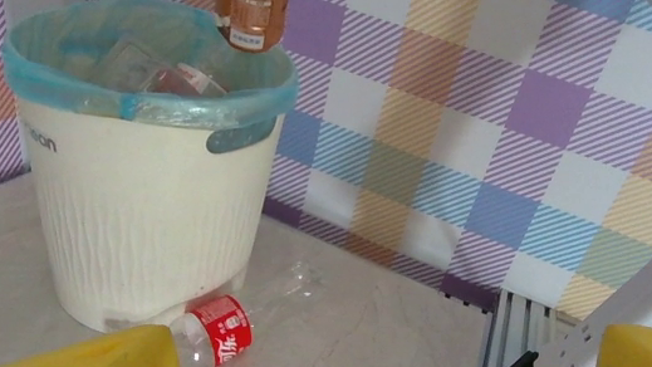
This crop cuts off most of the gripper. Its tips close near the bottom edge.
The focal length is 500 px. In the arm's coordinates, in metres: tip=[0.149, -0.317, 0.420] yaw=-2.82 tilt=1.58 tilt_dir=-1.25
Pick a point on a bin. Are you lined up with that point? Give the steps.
Bin: pixel (152, 181)
Spot straight below the gripper: below the image
Offset right in the image ≈ -0.165 m
Offset up in the image ≈ 0.313 m
Image right, in the arm's axes = (cos(yaw), sin(yaw)) = (cos(-2.82), sin(-2.82)) = (-0.949, -0.316)
Image up, in the arm's axes = (-sin(yaw), cos(yaw)) = (0.316, -0.949)
Move = offset right × image right + offset up × image up = -0.165 × (-0.949, -0.316) + 0.313 × (0.316, -0.949) = (0.255, -0.245) m
Goal = tip + move = (0.149, -0.317) + (0.255, -0.245) = (0.404, -0.562) m
Length of the move = √(0.255² + (-0.245)²) = 0.354 m
Lined up (within 0.02 m)? 0.354 ≥ 0.02, so no
